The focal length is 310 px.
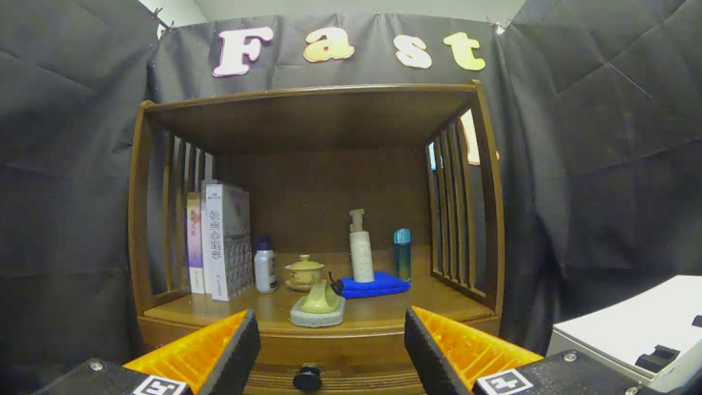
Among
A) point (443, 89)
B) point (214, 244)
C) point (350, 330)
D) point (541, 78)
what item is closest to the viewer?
point (350, 330)

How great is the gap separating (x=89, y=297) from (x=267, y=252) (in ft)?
2.347

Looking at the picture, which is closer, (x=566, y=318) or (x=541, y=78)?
(x=566, y=318)

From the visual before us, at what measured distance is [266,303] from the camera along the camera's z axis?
1.684 feet

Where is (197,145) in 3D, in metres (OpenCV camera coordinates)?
(-0.339, -0.130, 0.627)

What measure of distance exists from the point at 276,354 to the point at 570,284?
1.045 meters

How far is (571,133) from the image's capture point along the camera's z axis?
95.2 centimetres

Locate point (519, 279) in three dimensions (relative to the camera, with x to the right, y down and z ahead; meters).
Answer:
(0.705, 0.396, 1.128)

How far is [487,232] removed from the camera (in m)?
0.415

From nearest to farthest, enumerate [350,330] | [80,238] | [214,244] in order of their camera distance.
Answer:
[350,330], [214,244], [80,238]

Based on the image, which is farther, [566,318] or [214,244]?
[566,318]

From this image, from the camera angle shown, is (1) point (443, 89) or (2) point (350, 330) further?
(1) point (443, 89)

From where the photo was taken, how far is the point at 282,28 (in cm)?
132.9

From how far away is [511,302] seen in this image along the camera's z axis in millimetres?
1141

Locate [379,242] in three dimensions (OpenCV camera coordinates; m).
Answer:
(0.068, 0.125, 0.740)

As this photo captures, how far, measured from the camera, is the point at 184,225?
55.2 cm

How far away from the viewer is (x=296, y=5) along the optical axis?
6.941 ft

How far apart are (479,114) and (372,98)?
0.166m

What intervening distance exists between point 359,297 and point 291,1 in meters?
2.631

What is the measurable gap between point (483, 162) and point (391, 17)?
1410mm

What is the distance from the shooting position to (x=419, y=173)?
76.1 cm

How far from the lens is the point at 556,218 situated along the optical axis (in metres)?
0.995

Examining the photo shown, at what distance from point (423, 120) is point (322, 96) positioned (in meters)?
0.220
